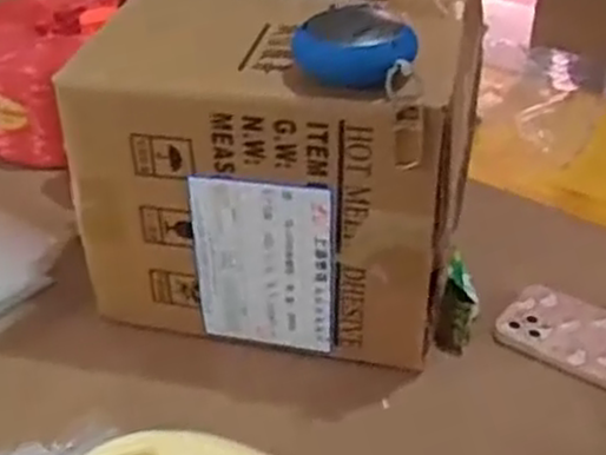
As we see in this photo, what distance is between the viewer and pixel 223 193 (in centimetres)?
65.1

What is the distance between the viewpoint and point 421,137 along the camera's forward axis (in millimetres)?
581

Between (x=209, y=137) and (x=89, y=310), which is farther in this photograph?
(x=89, y=310)

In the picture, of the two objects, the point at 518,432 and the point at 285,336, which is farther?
the point at 285,336

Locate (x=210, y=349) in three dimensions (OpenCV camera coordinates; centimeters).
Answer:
(-7.6, 10.0, 73.1)

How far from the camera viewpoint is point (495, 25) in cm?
257.3

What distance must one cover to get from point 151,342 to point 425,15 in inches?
13.41

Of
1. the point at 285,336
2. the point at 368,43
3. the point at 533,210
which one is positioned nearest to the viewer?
the point at 368,43

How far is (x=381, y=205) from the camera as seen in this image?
0.632 m

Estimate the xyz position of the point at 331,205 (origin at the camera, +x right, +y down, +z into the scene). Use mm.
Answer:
(20, -16, 638)

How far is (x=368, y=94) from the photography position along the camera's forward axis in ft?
1.947

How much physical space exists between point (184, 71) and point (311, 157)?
0.348 feet

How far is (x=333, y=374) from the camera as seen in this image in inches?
28.31

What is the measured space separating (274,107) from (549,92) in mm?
537

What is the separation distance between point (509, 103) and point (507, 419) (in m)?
0.484

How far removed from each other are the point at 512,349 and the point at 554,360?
3.3 centimetres

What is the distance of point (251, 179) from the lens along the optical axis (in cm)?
63.9

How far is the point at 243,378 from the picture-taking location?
2.367 feet

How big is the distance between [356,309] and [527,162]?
37.9cm

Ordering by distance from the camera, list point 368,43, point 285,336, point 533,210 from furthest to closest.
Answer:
point 533,210
point 285,336
point 368,43

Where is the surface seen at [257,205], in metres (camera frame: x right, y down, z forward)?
(-0.033, -0.016, 0.652)

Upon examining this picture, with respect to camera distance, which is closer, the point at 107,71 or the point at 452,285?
the point at 107,71

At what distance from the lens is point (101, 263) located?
716 mm
